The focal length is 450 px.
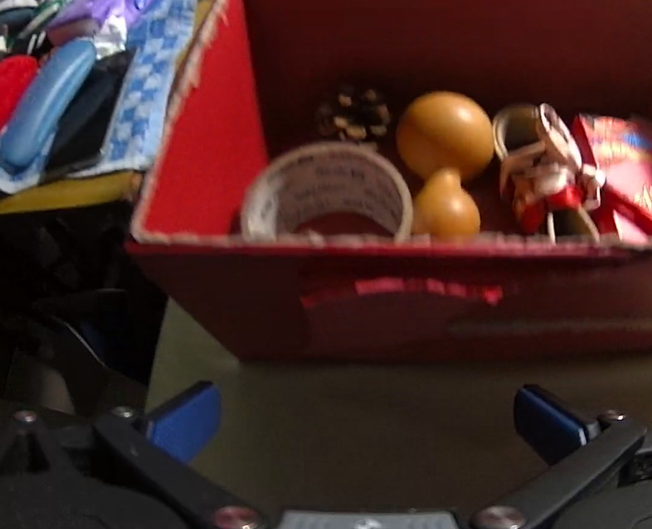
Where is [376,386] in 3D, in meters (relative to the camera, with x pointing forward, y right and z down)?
(0.237, 0.027, 0.066)

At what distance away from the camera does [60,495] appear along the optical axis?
0.06 m

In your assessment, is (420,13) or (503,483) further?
(420,13)

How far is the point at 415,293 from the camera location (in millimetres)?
132

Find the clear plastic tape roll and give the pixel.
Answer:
[328,199]

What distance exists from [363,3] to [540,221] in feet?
0.54

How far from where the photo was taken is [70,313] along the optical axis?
2.540 ft

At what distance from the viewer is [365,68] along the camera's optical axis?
285 mm

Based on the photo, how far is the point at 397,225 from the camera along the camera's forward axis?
0.837ft

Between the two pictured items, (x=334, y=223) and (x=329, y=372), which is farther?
(x=334, y=223)

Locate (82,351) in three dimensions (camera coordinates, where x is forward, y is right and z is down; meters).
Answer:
(0.780, -0.477, 0.164)

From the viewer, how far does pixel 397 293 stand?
0.437ft

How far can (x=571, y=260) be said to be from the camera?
12.3 cm

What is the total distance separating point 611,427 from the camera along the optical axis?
79mm

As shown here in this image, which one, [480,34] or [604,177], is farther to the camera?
[480,34]

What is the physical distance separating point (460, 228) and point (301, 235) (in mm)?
99

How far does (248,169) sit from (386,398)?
0.504 ft

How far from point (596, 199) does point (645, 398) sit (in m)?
0.12
